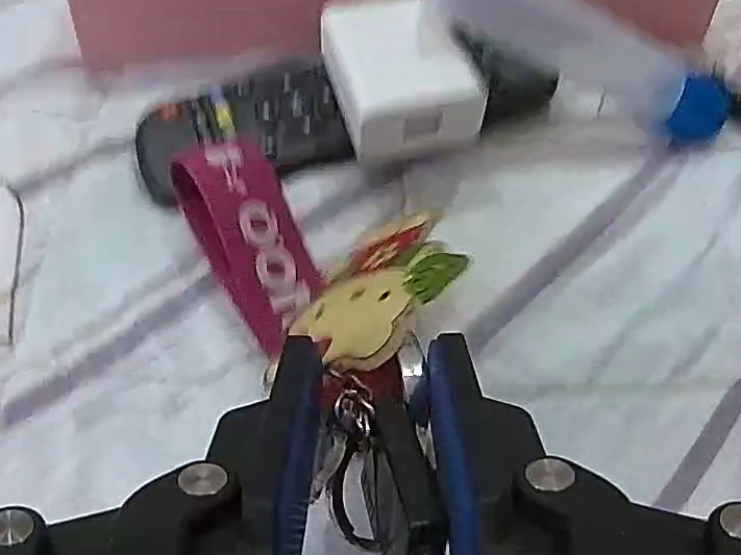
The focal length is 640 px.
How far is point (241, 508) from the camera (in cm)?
7.1
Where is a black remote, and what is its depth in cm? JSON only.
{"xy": [280, 107], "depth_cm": 20.8}
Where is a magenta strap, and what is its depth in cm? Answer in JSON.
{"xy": [228, 192], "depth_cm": 16.5}
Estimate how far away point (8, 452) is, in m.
0.129
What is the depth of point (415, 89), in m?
0.183
